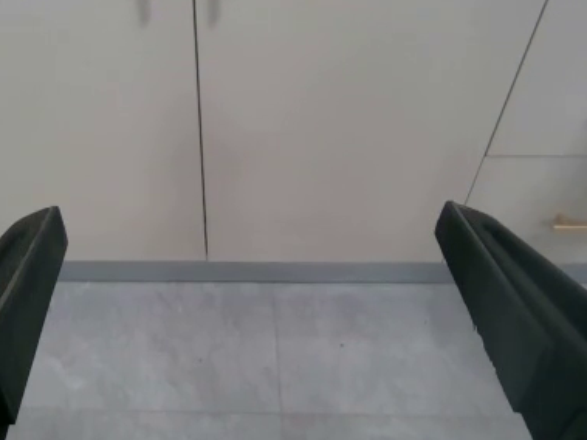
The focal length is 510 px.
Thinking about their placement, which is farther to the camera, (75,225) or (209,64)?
(75,225)

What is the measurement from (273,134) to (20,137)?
365mm

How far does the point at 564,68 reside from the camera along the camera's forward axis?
27.89 inches

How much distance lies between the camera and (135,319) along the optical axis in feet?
3.058

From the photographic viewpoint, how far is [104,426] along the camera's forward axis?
2.524 feet

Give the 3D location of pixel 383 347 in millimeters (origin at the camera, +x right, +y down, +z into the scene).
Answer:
(158, 231, 936)

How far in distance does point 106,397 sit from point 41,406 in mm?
109

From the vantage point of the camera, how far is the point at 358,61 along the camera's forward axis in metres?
0.668

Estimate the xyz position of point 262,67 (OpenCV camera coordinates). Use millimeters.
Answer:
(-42, -195, 657)

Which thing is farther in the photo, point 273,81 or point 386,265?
point 386,265

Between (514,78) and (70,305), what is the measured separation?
0.833 meters

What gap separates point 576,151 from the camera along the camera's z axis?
2.640 ft

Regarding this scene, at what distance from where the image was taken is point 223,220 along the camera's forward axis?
83.5cm

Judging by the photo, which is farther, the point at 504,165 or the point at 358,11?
the point at 504,165

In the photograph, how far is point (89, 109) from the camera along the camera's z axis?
2.196ft

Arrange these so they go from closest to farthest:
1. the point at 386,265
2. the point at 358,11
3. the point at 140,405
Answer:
the point at 358,11 → the point at 140,405 → the point at 386,265

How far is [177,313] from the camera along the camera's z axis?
3.115ft

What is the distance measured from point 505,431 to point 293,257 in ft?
1.431

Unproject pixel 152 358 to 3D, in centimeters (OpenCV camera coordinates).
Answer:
(-25.4, 24.9, 87.3)

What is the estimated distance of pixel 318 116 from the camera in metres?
0.716

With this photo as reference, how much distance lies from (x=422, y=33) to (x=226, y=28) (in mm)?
238

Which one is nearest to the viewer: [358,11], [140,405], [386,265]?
[358,11]

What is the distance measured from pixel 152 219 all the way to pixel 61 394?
1.117 feet
